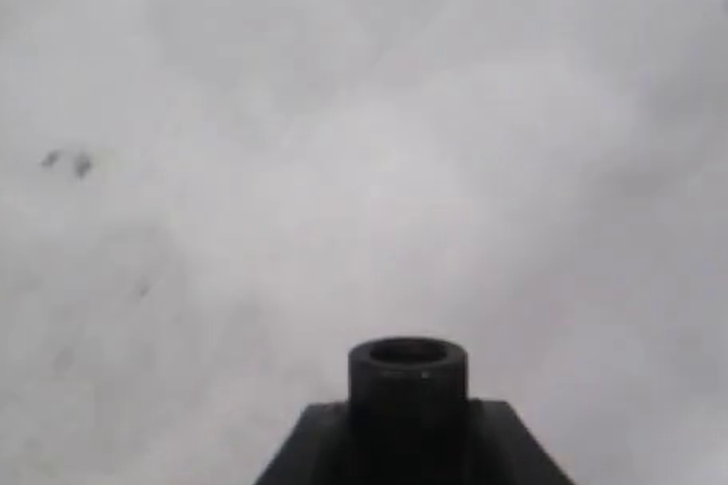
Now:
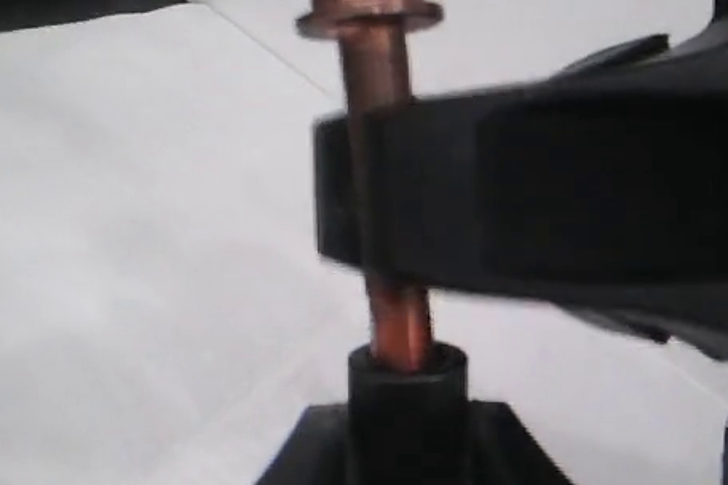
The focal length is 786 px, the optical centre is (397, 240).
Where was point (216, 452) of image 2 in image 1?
[319, 162]
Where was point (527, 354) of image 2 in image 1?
[673, 47]
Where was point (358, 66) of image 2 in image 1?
moved
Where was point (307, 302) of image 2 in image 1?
out of view
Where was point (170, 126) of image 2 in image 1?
out of view
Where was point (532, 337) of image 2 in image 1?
[680, 25]
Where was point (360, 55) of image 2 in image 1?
moved
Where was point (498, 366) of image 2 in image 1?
[639, 61]
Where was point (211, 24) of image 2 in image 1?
out of view
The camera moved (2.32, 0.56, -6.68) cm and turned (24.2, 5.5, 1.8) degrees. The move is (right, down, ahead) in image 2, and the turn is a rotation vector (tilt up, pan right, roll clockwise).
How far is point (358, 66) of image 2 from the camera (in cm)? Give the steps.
Same point in image 1: it moved, so can't triangulate
Depth ≈ 10.5 cm
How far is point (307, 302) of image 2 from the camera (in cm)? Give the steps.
Same point in image 1: out of view, so can't triangulate
Depth ≈ 48.8 cm
